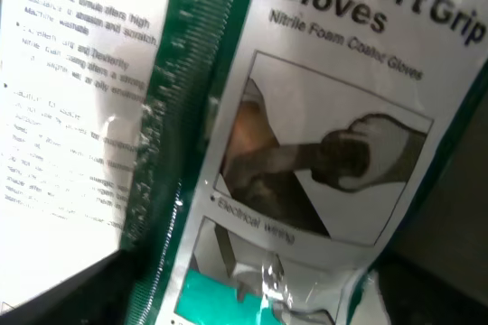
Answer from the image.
(1) How much do I need to move up or down, in my own frame, to center the gripper on the package at <352, 77>? No need to be exact. Say it as you would aloud.
Solution: six centimetres up
(2) To center the gripper on the package at <352, 77>, go left or right?
Solution: right
